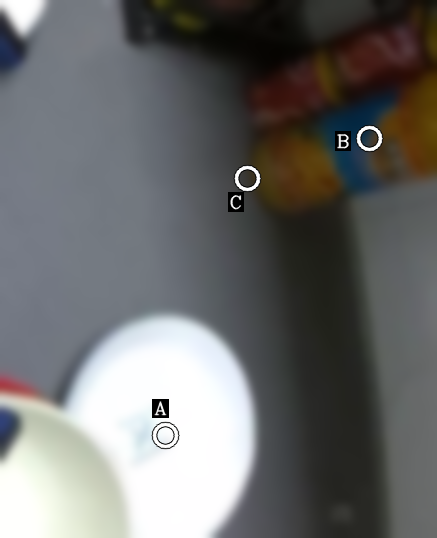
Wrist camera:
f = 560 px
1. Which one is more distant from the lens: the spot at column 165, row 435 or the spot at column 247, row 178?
The spot at column 247, row 178 sits farther back.
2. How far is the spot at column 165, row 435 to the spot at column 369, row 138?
Roughly 27.5 cm in a straight line.
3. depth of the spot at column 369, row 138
The camera is 42.4 cm from the spot at column 369, row 138.
